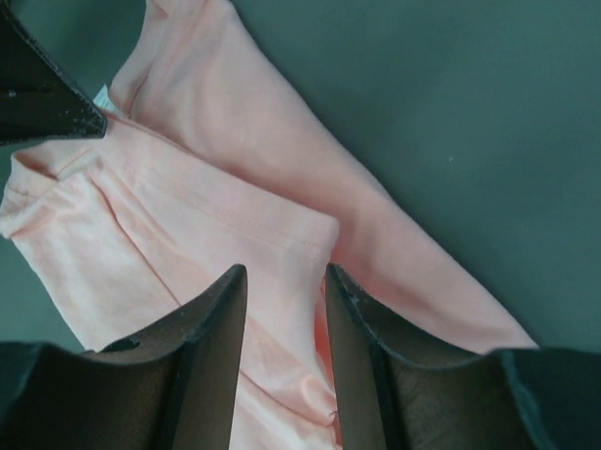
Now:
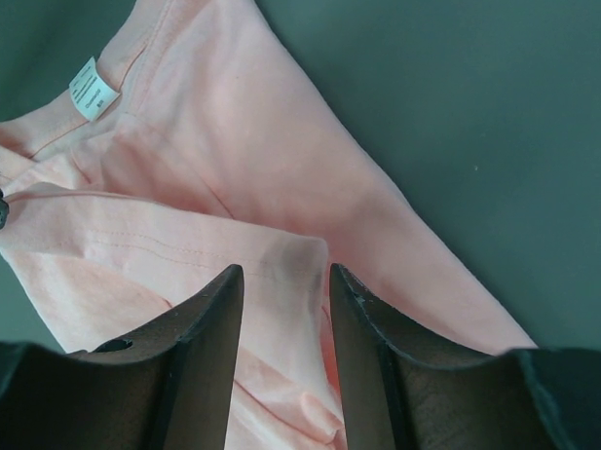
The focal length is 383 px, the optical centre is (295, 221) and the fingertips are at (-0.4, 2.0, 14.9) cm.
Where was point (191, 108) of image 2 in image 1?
[191, 122]
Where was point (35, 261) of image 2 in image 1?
[59, 270]
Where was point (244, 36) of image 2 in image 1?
[234, 55]
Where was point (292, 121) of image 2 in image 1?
[280, 126]
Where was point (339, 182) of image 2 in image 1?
[326, 180]
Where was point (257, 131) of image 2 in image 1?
[250, 138]
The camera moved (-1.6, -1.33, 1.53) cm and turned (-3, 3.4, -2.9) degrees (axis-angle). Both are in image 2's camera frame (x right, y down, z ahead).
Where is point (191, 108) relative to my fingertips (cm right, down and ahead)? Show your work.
Same point in image 1: (191, 122)
Lens distortion: small
Without the rotation = (191, 122) rotated by (3, -3.4, 2.9) degrees = (170, 92)
Disparity in x = 170 − 191 = -21 px
Pixels from centre = 170 − 295 = -125 px
Depth = (focal length × move right − pixels from centre × move ahead) / disparity = (383 × (-1.6) − (-125) × 1.53) / (-21) = (-612.8 − (-191.25)) / (-21) = -421.55 / (-21) = 20.1 cm
Right of the camera = (x − centre x) × depth / focal length = (191 − 295) × 20.1 / 383 = -5.5 cm
Down from the camera = (y − centre y) × depth / focal length = (108 − 221) × 20.1 / 383 = -5.9 cm
From the fingertips = (right, down, depth) − fingertips = (-5.5, -5.9, 20.1) − (-0.4, 2.0, 14.9) = (-5.1, -7.9, 5.2) cm
Would the fingertips close on that exact spot? no
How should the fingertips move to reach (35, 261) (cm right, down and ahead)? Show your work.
Same point in image 1: (59, 270)
Lens distortion: small
Without the rotation = (59, 270) rotated by (3, -3.4, 2.9) degrees = (26, 238)
Disparity in y = 238 − 261 = -23 px
Pixels from centre = 238 − 221 = 17 px
Depth = (focal length × move down − pixels from centre × move ahead) / disparity = (383 × (-1.33) − 17 × 1.53) / (-23) = (-509.39 − 26.01) / (-23) = -535.4 / (-23) = 23.3 cm
Right of the camera ≈ -16.0 cm
Down from the camera ≈ 2.5 cm
From the fingertips = (right, down, depth) − fingertips = (-16.0, 2.5, 23.3) − (-0.4, 2.0, 14.9) = (-15.6, 0.5, 8.4) cm
Would the fingertips close on that exact spot? no
